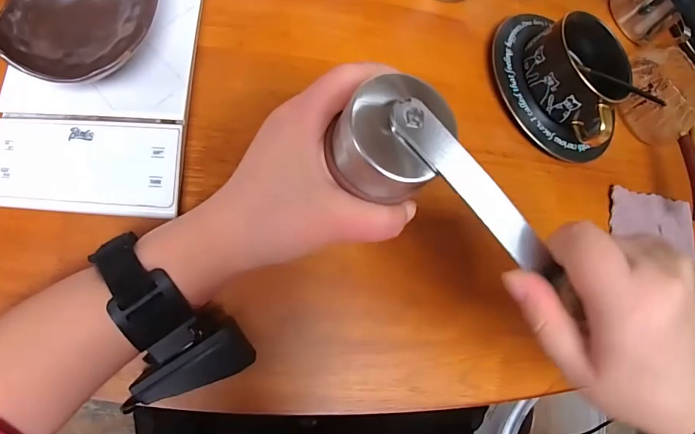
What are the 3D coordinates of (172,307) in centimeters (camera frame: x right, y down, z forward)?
(-8.4, 4.5, 20.9)

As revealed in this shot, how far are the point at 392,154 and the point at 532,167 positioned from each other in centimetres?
22.9

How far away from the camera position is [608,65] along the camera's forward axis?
0.348 m

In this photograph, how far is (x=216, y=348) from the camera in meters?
0.234

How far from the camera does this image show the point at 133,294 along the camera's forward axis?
0.199 metres

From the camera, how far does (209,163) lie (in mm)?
294

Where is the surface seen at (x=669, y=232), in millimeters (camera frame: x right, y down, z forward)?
(337, 21, 395)

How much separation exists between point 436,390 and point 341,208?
0.177 metres

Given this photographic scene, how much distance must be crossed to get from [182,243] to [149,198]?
6.6 cm

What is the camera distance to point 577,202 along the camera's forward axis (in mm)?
371

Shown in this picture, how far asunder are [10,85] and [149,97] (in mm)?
101

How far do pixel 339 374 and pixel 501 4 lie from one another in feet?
1.179

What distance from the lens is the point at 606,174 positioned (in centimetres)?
39.3

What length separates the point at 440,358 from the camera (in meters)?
0.310

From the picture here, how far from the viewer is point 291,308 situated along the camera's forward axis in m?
0.289

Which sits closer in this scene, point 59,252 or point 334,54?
point 59,252

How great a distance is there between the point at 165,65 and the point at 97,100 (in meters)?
0.050

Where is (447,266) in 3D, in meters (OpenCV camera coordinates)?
(0.071, 0.035, 0.321)

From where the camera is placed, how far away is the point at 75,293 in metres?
0.194
